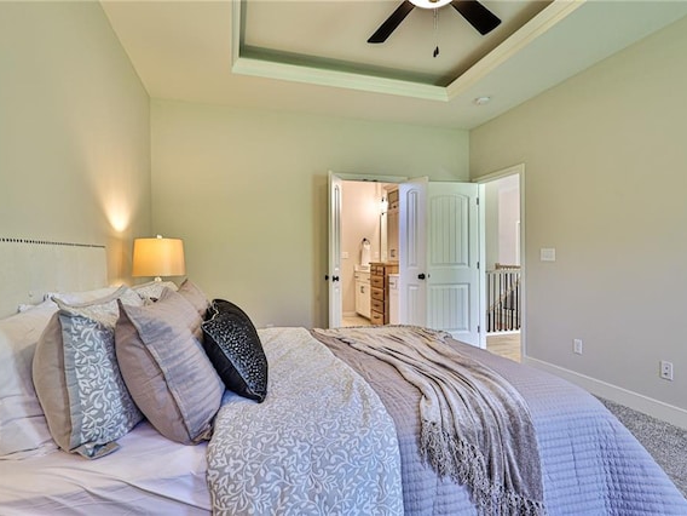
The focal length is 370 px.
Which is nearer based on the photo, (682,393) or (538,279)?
(682,393)

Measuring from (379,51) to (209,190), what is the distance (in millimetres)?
2197

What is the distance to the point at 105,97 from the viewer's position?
8.26ft

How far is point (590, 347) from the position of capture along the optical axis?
323 centimetres

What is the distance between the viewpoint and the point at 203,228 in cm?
404

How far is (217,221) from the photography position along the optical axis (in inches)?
160

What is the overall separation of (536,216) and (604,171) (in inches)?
31.5

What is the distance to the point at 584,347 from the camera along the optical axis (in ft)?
10.8

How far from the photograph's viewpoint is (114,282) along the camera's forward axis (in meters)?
2.75

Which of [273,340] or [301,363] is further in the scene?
[273,340]

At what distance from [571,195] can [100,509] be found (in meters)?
3.85

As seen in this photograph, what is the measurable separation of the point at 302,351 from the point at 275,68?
265 cm

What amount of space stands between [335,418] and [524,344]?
341 cm

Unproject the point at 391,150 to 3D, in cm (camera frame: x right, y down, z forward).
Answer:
(59, -133, 462)

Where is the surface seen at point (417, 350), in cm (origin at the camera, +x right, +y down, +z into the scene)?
(39, 49, 196)

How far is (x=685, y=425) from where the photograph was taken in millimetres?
2500

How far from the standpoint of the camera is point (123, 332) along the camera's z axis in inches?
46.3

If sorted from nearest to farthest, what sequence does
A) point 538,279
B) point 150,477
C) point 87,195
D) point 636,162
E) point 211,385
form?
point 150,477
point 211,385
point 87,195
point 636,162
point 538,279

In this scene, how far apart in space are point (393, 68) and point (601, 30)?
173 centimetres

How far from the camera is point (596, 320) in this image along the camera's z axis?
317cm

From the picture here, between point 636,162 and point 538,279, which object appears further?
point 538,279

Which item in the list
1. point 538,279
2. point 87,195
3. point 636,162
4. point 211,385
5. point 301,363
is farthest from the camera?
point 538,279

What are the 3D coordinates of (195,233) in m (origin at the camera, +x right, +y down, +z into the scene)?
(-1.57, -0.26, 4.02)
